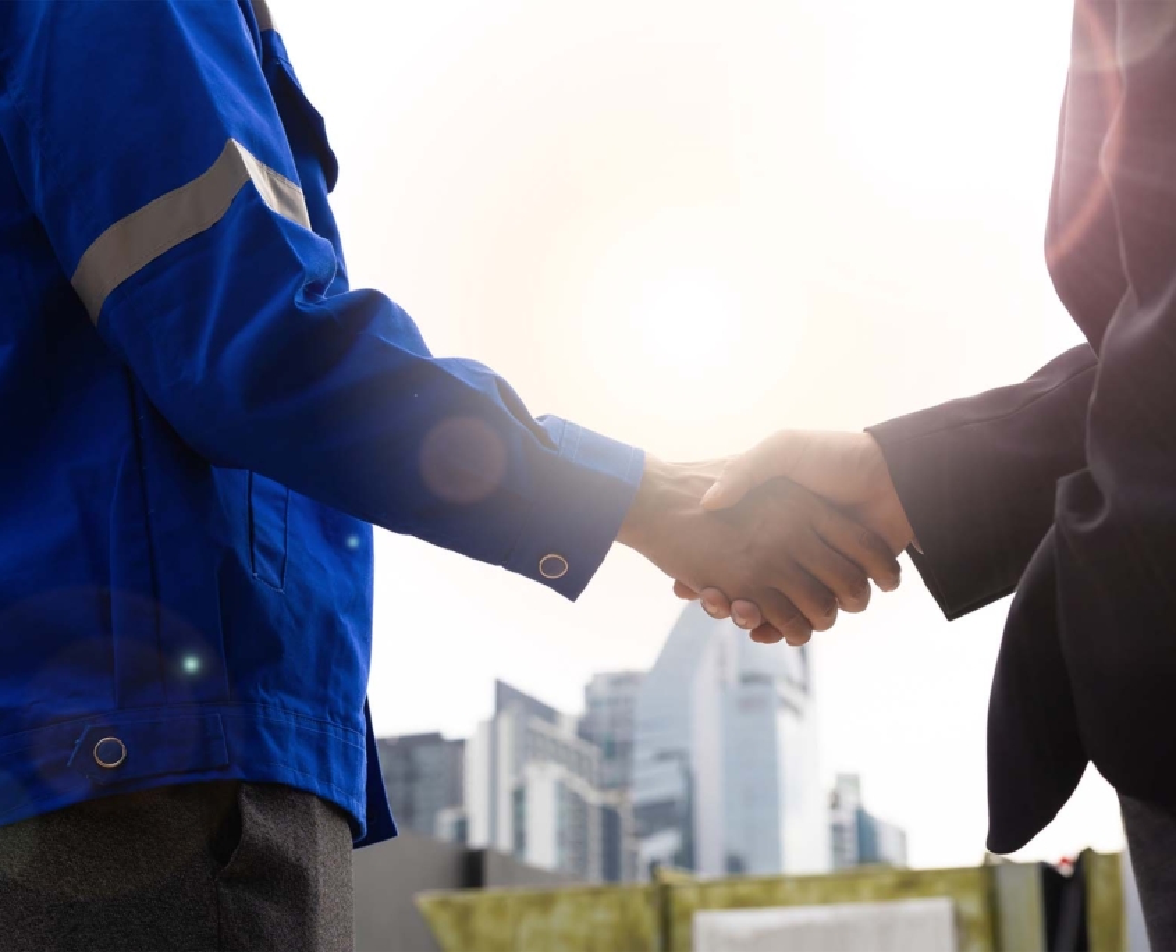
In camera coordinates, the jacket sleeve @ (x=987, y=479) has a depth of 129 cm.
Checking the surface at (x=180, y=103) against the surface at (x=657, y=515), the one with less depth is the surface at (x=180, y=103).
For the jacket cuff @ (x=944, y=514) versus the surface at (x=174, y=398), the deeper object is the jacket cuff @ (x=944, y=514).
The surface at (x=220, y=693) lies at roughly 107 cm from the camera.
